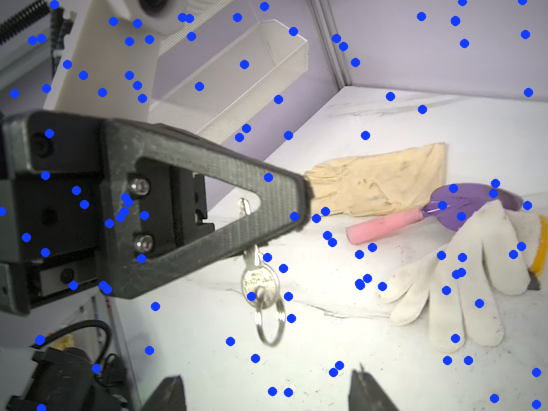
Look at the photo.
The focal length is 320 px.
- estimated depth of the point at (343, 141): 26.0 in.
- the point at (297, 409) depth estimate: 13.9 in.
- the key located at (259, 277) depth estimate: 4.8 in.
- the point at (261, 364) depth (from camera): 16.1 in.
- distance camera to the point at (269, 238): 4.5 in.
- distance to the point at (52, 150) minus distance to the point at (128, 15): -0.8 in.
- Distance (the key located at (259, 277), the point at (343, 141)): 22.8 in.
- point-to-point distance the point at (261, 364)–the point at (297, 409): 2.8 in.
